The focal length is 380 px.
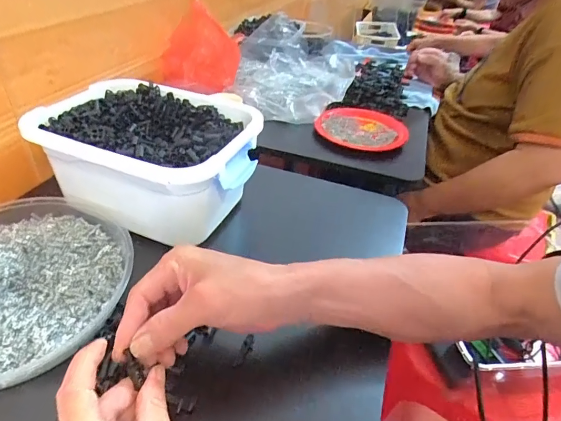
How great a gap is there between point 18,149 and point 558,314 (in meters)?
0.613

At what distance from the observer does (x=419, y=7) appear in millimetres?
2522

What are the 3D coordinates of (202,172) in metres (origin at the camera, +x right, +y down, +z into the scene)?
(-0.079, -0.038, 0.376)

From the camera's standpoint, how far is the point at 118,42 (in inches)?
24.59

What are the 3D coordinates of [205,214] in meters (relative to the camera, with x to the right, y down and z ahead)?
(-0.086, 0.005, 0.425)

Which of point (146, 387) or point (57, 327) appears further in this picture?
point (57, 327)

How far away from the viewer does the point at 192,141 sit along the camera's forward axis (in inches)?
16.98

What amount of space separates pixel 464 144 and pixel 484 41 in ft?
3.933

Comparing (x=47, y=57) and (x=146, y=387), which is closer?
(x=146, y=387)

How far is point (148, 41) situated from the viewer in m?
0.698

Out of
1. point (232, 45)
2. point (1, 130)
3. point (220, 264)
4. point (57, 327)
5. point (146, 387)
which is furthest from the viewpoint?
point (232, 45)

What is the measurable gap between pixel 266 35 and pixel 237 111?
16.30 inches

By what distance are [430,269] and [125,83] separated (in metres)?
0.448

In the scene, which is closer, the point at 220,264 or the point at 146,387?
the point at 146,387

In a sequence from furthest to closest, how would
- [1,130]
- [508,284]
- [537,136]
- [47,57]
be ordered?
[537,136] > [47,57] > [1,130] > [508,284]

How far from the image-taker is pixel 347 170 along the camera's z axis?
640 mm

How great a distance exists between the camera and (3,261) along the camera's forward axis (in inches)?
13.44

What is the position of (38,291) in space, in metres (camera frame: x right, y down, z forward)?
(-0.232, 0.077, 0.348)

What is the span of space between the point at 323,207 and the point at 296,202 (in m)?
0.042

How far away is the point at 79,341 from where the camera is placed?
32.2 centimetres

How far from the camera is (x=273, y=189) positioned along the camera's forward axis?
23.19 inches

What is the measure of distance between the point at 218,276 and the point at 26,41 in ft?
1.312

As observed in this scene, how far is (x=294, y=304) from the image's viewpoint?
0.304 m
